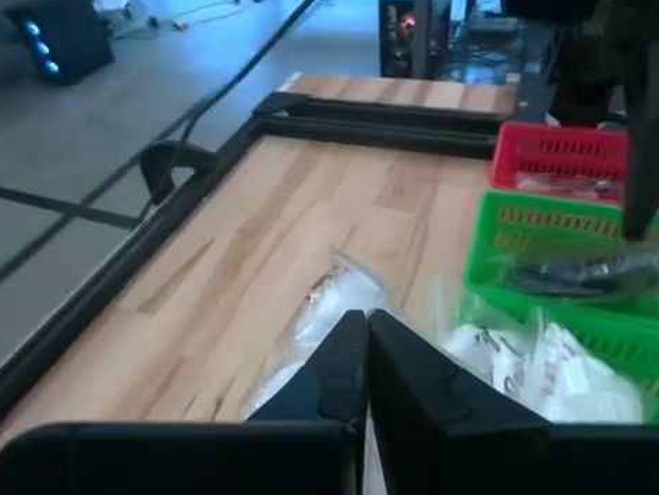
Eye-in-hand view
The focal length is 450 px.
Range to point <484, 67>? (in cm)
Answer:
216.2 centimeters.
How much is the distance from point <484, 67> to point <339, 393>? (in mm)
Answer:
2394 millimeters.
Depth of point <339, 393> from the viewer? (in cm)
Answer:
6.4 centimeters.
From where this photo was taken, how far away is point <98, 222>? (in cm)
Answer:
188.2 centimeters.
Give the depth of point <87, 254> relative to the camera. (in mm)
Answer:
1737 millimeters.
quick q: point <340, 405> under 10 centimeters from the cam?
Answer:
Yes.
